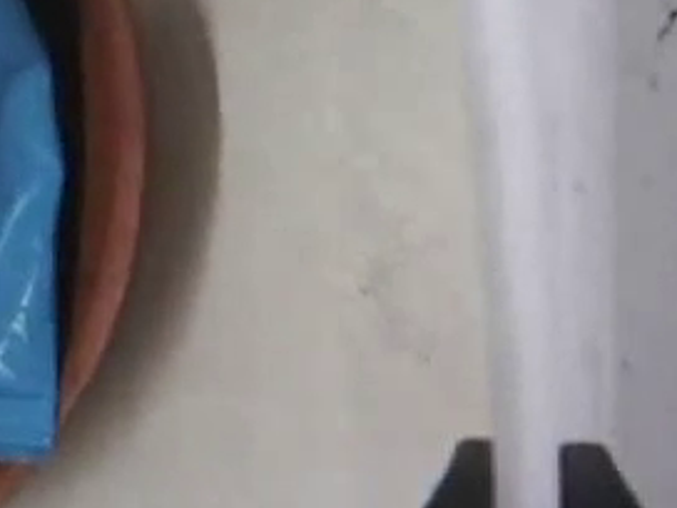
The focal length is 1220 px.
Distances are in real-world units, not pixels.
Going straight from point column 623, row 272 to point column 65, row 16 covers 8.5 cm.
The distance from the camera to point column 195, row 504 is 20.1 cm.
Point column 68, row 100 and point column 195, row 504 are 6.7 cm apart.
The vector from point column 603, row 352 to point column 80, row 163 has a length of 7.7 cm.
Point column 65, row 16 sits 17.6 cm from the camera.
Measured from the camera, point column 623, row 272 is 16.5 cm away.
